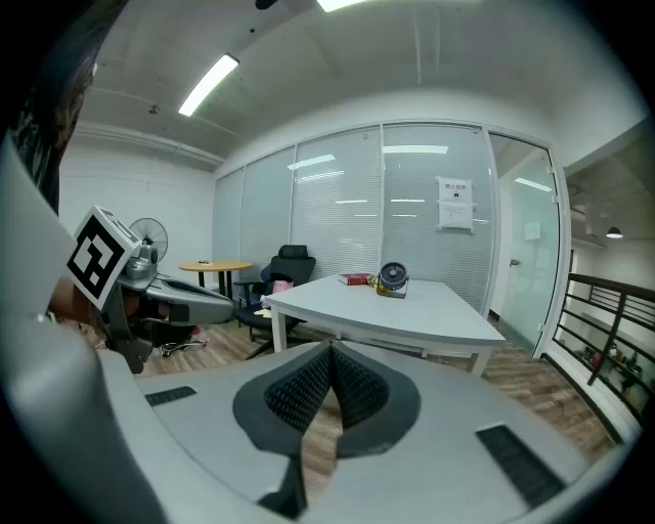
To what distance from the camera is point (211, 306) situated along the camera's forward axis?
0.13 metres

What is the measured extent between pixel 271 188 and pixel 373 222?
5.097 feet

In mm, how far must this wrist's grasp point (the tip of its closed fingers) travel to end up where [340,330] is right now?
534

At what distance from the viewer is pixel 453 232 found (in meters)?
1.17

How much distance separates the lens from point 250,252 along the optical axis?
7.658ft

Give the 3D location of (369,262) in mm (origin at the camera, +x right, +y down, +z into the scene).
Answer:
(417, -40, 1532)

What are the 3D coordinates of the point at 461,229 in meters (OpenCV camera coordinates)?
(1.201, -0.334, 1.135)

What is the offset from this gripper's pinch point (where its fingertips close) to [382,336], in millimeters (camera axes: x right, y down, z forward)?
(201, 200, 410)

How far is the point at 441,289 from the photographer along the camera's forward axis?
100.3cm

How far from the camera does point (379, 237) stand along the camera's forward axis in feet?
4.81

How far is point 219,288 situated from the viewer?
1805 millimetres

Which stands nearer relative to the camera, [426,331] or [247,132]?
[426,331]

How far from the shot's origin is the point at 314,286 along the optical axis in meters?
1.03

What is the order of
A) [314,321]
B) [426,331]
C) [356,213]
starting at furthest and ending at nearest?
[356,213], [314,321], [426,331]

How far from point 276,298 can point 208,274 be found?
10.253 feet

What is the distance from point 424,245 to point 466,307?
2.667ft

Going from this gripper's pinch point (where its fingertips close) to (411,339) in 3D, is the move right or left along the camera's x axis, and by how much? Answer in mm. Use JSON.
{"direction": "right", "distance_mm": 290}

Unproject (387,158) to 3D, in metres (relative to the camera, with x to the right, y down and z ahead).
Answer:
(0.601, -1.113, 1.342)

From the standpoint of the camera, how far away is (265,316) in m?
1.21

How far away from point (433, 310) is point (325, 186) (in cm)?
162.3

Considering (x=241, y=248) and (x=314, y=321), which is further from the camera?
(x=241, y=248)

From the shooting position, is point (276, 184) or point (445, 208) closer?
point (445, 208)

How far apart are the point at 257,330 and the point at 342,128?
2685 millimetres

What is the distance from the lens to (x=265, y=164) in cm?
207.9

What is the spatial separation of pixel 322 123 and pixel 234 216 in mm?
2087

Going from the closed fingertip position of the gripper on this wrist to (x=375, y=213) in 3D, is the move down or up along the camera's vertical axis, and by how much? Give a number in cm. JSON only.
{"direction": "up", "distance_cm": 58.3}

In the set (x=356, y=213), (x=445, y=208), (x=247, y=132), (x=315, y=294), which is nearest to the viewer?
(x=315, y=294)
